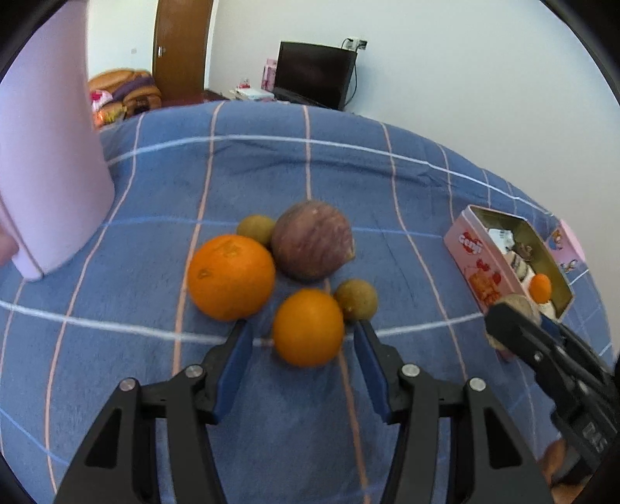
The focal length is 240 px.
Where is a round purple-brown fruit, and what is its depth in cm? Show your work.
Pixel: (313, 237)
Edge pixels: (301, 202), (321, 278)
Span in the image = sqrt((321 - 301)^2 + (278 - 202)^2) = 79 px
Real span: about 4.5 cm
Distance from the camera = focal length * real span / span in the image = 240 * 4.5 / 79 = 13.7 cm
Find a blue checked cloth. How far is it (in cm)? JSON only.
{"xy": [300, 436], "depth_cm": 9.4}
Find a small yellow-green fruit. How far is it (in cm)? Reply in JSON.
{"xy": [356, 296], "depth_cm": 13.2}
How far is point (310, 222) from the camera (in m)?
0.127
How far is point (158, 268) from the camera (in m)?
0.135
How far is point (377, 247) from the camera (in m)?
0.187
